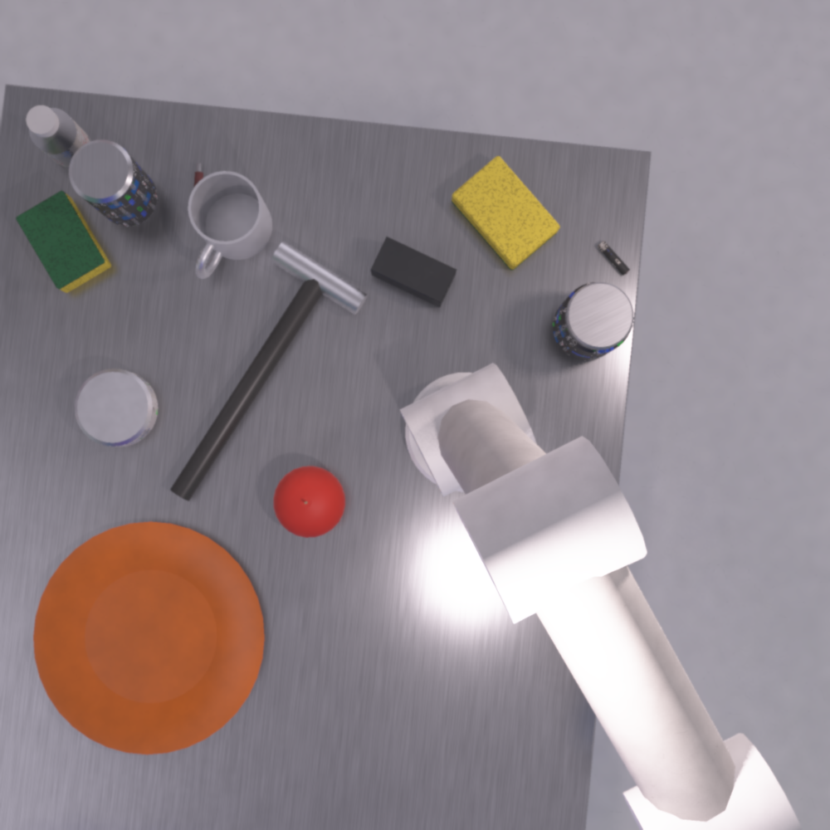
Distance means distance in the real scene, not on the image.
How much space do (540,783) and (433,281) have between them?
0.562 meters

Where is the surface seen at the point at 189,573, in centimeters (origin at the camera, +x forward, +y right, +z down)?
(128.9, -24.8, 17.4)

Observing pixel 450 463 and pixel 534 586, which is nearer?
pixel 534 586

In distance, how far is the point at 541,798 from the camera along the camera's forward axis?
1.285 m

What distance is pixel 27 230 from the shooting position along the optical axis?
4.201 ft

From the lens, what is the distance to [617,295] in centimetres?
120.8

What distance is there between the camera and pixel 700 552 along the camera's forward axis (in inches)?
82.01

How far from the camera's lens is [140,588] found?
129.1 cm

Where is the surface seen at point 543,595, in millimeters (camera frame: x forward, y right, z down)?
(825, 90, 127)

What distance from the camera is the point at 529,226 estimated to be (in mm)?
1285

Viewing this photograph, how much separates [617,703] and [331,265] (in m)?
0.637

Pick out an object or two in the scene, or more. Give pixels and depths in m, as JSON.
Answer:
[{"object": "plate", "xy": [148, 637], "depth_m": 1.288}, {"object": "battery", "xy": [613, 258], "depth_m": 1.303}]

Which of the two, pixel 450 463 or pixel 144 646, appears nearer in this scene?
pixel 450 463

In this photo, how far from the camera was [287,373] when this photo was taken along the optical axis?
1.306 meters

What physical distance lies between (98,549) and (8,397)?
199 mm

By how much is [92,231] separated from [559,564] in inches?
29.46

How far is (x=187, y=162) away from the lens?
4.323ft
